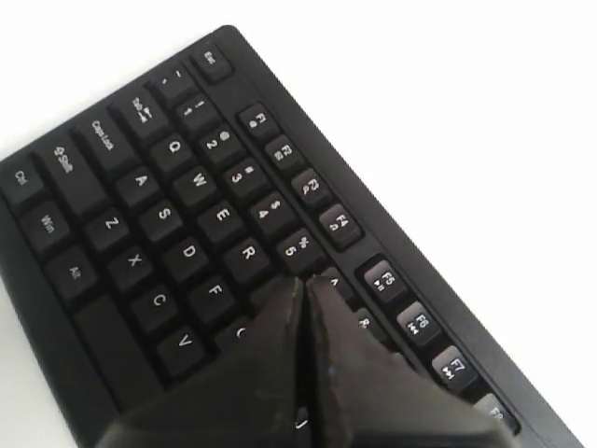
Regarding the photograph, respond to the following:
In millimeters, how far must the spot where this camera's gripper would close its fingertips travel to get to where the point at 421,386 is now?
56

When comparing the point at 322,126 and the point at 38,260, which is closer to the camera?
the point at 38,260

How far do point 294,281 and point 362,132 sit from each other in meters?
0.118

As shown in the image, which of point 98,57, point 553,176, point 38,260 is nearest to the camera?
point 38,260

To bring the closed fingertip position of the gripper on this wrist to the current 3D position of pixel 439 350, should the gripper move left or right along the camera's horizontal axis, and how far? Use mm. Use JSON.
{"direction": "right", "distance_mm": 49}

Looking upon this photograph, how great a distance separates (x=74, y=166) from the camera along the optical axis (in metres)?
0.192

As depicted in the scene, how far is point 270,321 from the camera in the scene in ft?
0.298

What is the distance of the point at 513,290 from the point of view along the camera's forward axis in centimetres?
19.1

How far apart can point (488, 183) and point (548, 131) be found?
4.0 centimetres

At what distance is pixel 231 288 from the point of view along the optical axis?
0.176 meters

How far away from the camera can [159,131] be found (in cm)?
19.5

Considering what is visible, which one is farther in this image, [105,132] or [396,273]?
[105,132]

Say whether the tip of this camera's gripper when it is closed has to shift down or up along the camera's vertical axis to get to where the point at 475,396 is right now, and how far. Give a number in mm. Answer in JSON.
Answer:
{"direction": "down", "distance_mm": 32}

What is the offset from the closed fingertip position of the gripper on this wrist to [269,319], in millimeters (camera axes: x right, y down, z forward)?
(-7, -11, -29)

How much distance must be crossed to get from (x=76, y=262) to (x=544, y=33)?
238 mm

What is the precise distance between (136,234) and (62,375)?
58 millimetres

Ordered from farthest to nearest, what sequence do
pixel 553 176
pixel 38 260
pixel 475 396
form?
pixel 553 176, pixel 38 260, pixel 475 396

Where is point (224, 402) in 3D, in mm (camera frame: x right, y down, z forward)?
(-10, 26, 60)

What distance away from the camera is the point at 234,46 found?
210mm

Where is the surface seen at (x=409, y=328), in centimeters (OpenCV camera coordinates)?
(4.0, 4.4, 16.6)

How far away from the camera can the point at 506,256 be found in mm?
195

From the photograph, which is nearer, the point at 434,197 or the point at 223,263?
the point at 223,263

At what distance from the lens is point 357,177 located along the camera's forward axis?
18.7 centimetres

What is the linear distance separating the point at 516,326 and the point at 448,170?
70 millimetres

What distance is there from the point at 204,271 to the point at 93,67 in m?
0.121

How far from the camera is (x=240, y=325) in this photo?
17.0cm

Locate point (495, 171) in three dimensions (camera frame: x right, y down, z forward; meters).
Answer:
(0.088, -0.015, 0.207)
